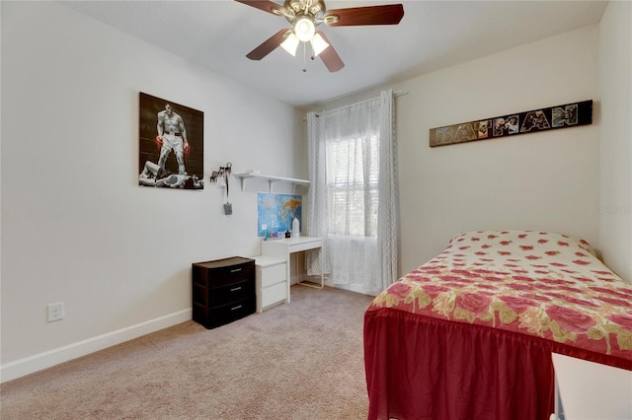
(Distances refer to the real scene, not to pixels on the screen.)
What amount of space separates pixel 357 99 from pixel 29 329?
380 centimetres

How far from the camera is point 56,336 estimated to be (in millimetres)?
1885

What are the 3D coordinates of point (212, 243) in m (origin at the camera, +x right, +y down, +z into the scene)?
(-1.12, 0.36, 2.86)

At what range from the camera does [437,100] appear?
9.63 feet

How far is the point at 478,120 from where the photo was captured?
106 inches

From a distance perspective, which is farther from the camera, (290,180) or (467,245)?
(290,180)

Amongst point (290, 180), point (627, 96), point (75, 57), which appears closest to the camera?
point (627, 96)

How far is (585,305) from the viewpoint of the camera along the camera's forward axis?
3.55 ft

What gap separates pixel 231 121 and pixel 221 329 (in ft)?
7.32

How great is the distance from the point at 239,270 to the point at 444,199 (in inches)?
91.5

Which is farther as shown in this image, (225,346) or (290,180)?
(290,180)

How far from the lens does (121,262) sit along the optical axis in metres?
2.21

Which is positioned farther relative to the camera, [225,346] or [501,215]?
[501,215]

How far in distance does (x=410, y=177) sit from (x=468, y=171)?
1.98 ft

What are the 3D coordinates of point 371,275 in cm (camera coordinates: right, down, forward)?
(69, 82, 326)

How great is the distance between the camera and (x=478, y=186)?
270 cm

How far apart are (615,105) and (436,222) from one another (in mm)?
1588

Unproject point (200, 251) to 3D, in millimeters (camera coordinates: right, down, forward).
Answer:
(-1206, 440, 2750)

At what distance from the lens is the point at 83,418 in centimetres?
139

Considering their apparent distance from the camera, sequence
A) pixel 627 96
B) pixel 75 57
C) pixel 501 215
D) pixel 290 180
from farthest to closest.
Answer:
pixel 290 180
pixel 501 215
pixel 75 57
pixel 627 96

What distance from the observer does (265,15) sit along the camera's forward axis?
2.02 meters

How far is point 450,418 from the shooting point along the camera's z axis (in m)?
1.13

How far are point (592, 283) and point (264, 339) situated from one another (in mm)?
2189
